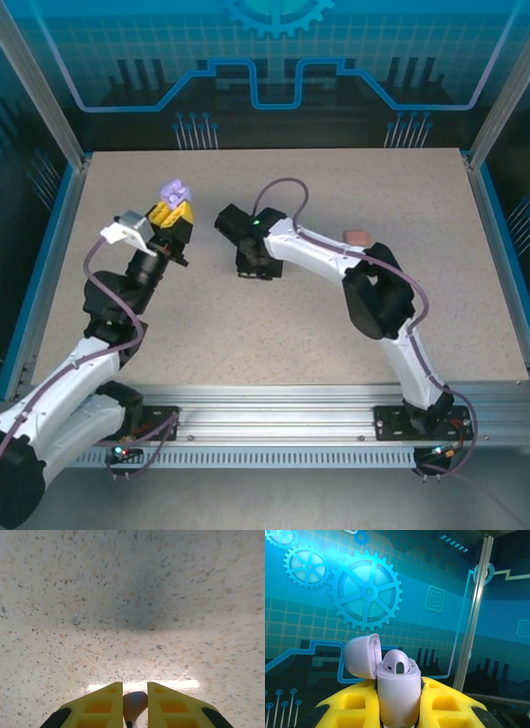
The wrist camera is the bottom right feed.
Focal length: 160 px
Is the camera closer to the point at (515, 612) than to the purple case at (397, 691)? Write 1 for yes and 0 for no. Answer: 0
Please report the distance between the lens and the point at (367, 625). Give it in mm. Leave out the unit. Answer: 612
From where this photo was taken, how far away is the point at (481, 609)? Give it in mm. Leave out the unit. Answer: 877
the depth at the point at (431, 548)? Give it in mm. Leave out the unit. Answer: 717
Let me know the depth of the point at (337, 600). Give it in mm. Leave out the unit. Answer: 544
